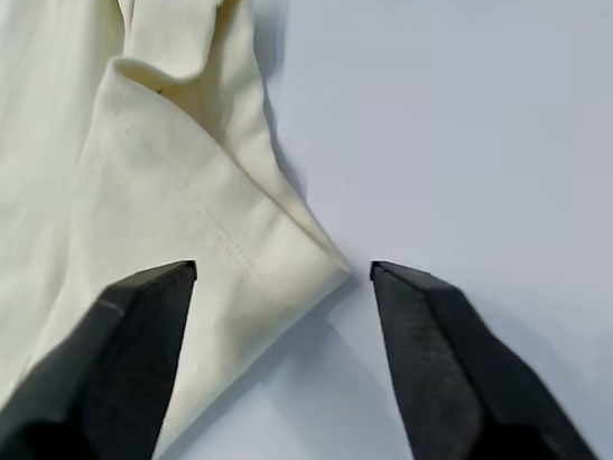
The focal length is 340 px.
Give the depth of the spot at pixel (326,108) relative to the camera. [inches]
5.2 in

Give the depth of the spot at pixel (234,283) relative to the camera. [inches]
4.2 in

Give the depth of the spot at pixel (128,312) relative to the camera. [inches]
2.4 in

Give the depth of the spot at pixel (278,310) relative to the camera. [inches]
4.1 in

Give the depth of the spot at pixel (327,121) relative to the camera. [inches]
5.1 in

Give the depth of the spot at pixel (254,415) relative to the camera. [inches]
4.7 in

